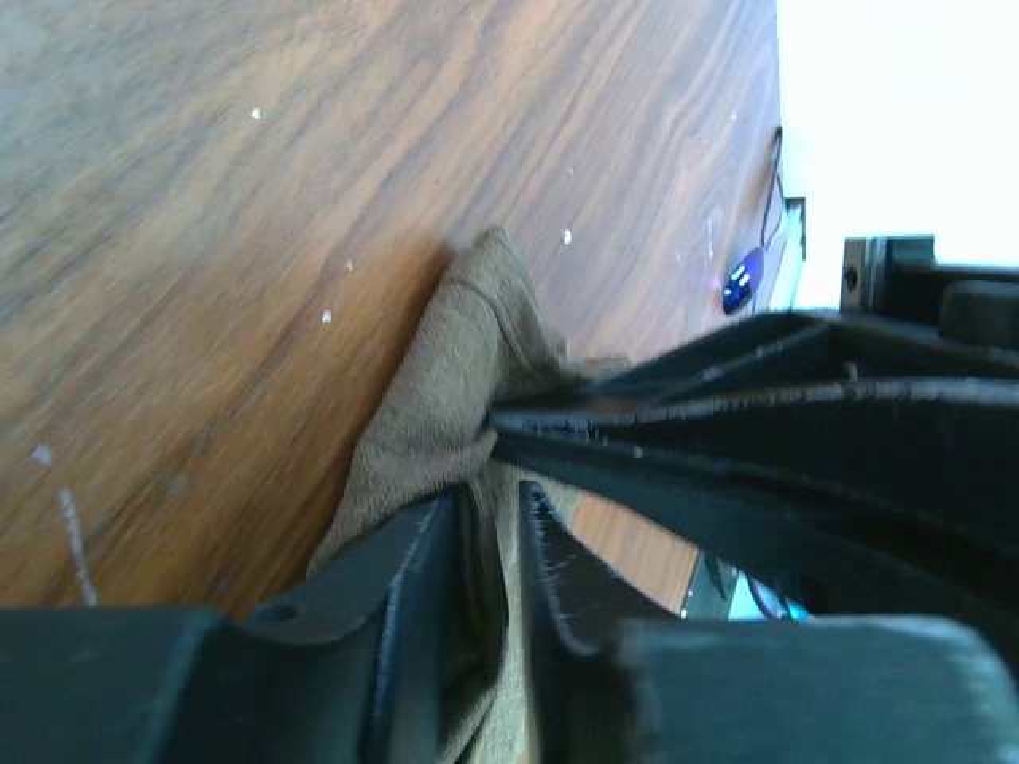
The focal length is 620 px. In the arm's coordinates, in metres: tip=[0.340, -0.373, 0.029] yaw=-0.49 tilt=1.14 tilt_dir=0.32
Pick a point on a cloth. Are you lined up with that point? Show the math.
Cloth: at (483, 349)
Where the gripper would land if lowered vertically: (485, 489)
Error right in the picture ≈ 0.000 m
Error up in the picture ≈ 0.033 m
Picture right, in the arm's axes = (cos(yaw), sin(yaw)) = (cos(-0.49), sin(-0.49)) = (0.882, -0.471)
Picture up, in the arm's axes = (-sin(yaw), cos(yaw)) = (0.471, 0.882)
Move = error right × picture right + error up × picture up = 0.000 × (0.882, -0.471) + 0.033 × (0.471, 0.882) = (0.016, 0.029) m
New position = tip + move = (0.340, -0.373) + (0.016, 0.029) = (0.356, -0.344) m
Distance to move = √(0.016² + 0.029²) = 0.033 m
Lined up (within 0.02 m)? 0.033 ≥ 0.02, so no
